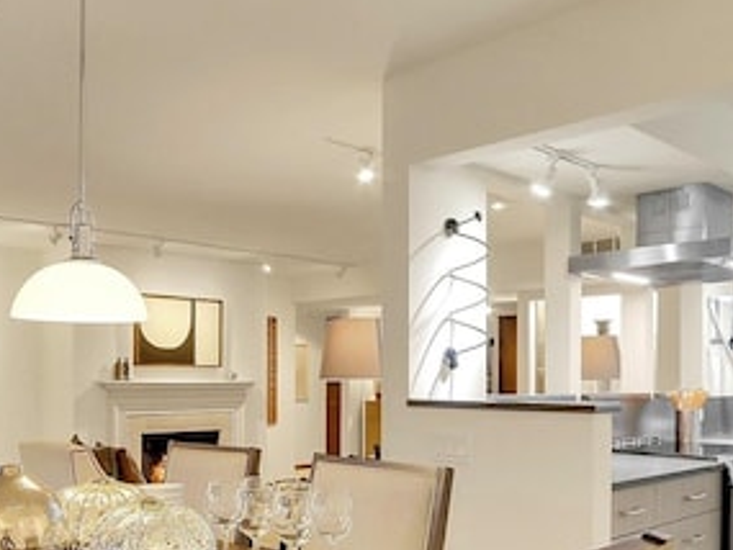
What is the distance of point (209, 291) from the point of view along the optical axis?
7.94m

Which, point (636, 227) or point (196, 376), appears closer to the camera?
point (636, 227)

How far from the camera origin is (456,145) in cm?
310

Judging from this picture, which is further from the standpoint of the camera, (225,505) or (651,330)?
(651,330)

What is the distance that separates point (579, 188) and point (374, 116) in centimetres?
135

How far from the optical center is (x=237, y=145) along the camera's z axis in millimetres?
4219

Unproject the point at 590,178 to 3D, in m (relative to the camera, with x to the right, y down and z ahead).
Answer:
(1.05, -0.45, 4.29)

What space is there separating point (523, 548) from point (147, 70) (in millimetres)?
2229

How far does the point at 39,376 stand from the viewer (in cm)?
711

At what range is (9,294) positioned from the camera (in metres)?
6.96

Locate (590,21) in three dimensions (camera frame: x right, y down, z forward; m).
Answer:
(0.66, -0.76, 2.77)

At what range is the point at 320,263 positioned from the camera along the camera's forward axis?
27.6 ft

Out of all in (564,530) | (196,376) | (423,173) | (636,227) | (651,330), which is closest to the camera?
(564,530)

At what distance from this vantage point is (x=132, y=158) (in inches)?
172

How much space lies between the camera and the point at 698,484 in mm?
3390

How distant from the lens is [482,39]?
3.01 m

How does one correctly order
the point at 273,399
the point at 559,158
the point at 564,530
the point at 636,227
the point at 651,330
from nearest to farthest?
the point at 564,530, the point at 559,158, the point at 636,227, the point at 651,330, the point at 273,399

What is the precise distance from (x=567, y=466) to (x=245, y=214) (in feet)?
12.2

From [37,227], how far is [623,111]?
15.6 feet

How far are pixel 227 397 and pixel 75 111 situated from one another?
479 centimetres

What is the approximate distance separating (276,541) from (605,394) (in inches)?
145

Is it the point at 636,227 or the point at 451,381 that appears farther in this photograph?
the point at 636,227

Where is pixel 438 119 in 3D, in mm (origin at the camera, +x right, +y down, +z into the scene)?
(242, -558, 3173)
